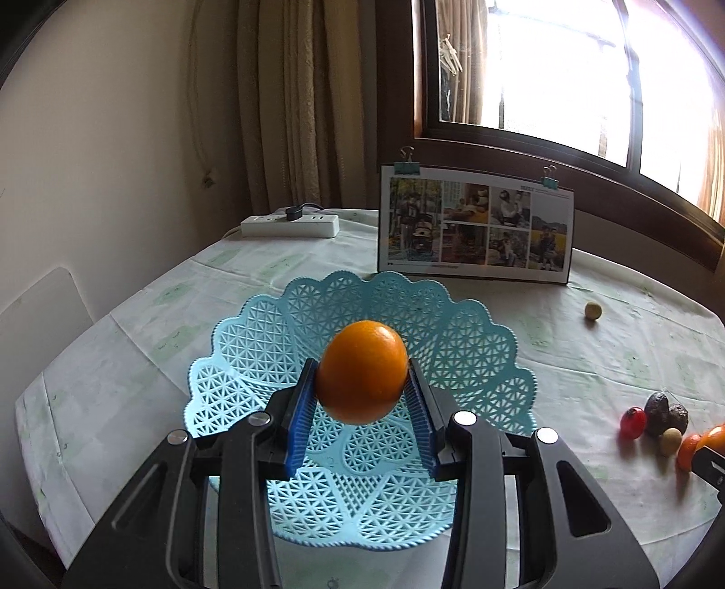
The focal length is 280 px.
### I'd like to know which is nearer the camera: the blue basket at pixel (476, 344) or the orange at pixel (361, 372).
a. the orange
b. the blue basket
a

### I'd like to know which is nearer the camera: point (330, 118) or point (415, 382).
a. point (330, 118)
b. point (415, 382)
b

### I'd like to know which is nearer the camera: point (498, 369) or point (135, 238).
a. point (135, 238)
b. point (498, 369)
b

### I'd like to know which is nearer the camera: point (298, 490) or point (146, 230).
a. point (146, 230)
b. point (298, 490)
b

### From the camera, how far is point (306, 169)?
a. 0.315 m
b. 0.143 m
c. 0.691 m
c

